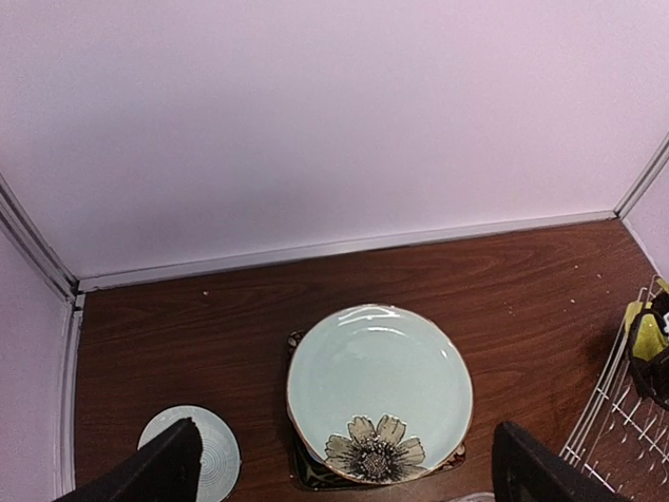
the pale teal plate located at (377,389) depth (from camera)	351 millimeters
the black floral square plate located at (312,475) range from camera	319 millimeters
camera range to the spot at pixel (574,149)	506 millimeters
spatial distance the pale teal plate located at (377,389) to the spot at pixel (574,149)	519 millimeters
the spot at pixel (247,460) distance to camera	340 millimeters
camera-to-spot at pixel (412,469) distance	292 millimeters
